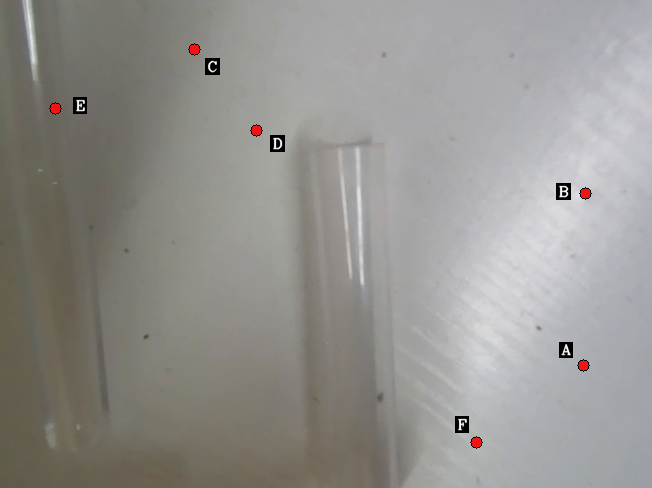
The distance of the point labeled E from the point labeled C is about 3.2 cm.
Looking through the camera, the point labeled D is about 9.9 cm away.
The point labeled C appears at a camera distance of 9.7 cm.
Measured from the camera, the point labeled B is 9.7 cm away.
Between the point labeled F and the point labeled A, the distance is 3.1 cm.
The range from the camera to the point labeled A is 10.5 cm.
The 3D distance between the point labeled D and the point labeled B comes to 7.0 cm.
